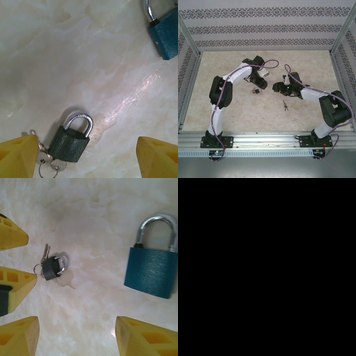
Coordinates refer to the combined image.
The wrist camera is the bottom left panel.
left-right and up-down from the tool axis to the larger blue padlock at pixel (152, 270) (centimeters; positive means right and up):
(5.8, 2.2)
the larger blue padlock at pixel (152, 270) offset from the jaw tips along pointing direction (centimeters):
3.0
